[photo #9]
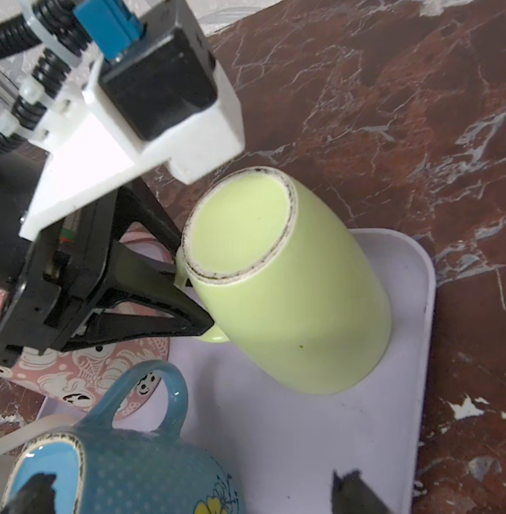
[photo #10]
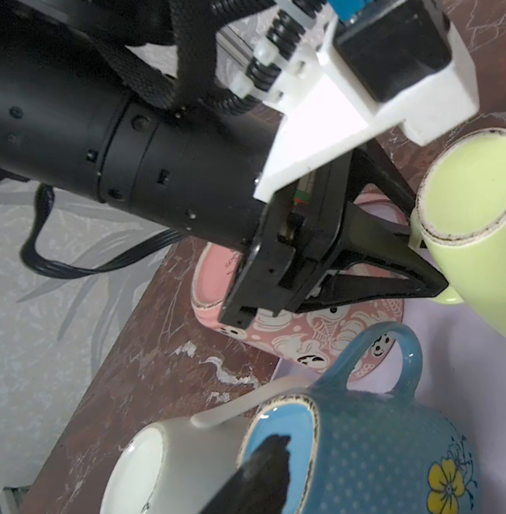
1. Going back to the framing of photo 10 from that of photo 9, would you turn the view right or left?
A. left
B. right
A. left
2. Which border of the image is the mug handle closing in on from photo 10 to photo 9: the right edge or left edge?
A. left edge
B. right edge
A. left edge
